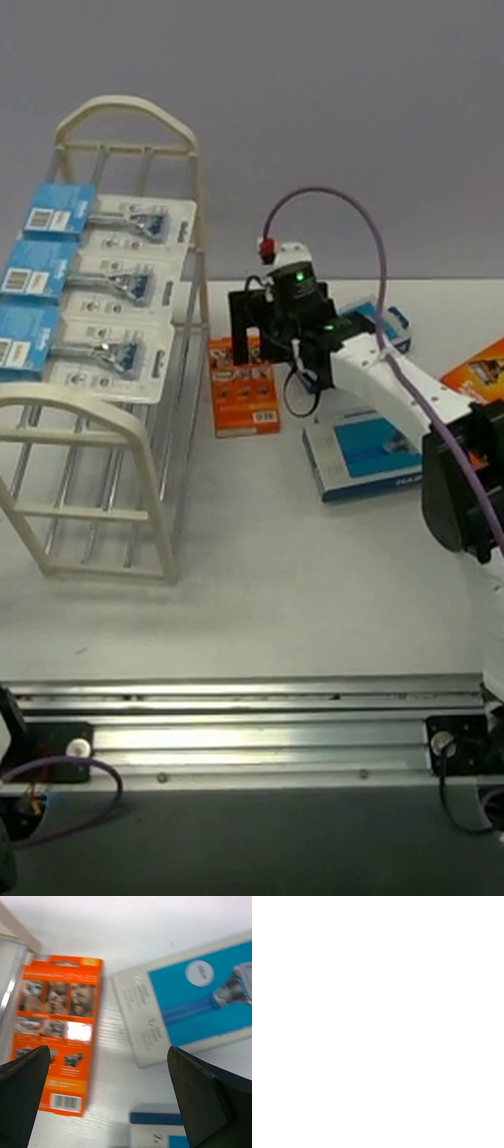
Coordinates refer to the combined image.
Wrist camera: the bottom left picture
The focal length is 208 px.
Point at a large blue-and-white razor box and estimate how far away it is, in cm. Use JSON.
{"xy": [204, 996], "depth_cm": 22.3}
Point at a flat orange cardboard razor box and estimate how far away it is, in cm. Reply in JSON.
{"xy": [58, 1032], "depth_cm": 24.7}
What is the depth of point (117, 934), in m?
0.272
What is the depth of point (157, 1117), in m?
0.238
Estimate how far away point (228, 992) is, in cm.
22.1
